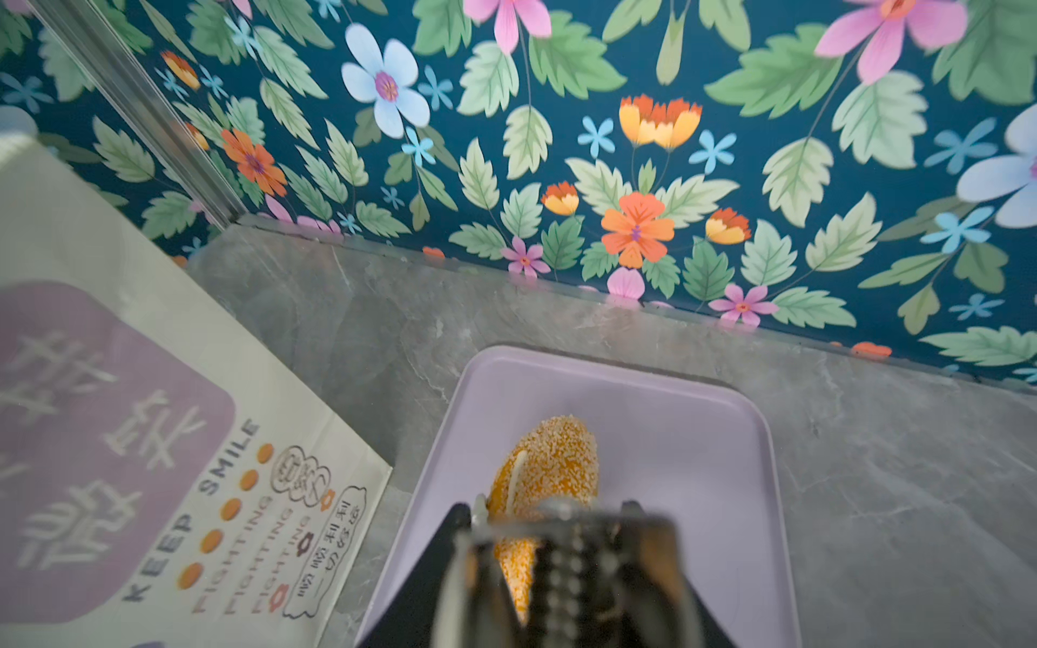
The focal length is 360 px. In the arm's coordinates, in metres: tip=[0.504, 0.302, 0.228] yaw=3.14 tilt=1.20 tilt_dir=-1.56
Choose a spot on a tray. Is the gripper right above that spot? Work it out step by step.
Tray: pixel (686, 453)
Where the gripper would land: (554, 604)
Gap right in the image ≈ 0.112 m
Gap up in the image ≈ 0.092 m
Image right, in the arm's axes = (cos(yaw), sin(yaw)) = (cos(3.14), sin(3.14)) = (-1.000, 0.002)
Image up, in the arm's axes = (-sin(yaw), cos(yaw)) = (-0.002, -1.000)
Move = gap right × image right + gap up × image up = 0.112 × (-1.000, 0.002) + 0.092 × (-0.002, -1.000) = (-0.112, -0.092) m
Target = tip + move = (0.504, 0.302) + (-0.112, -0.092) = (0.392, 0.210) m
Length of the move = √((-0.112)² + (-0.092)²) = 0.145 m
Lined up (within 0.02 m)? 0.145 ≥ 0.02, so no
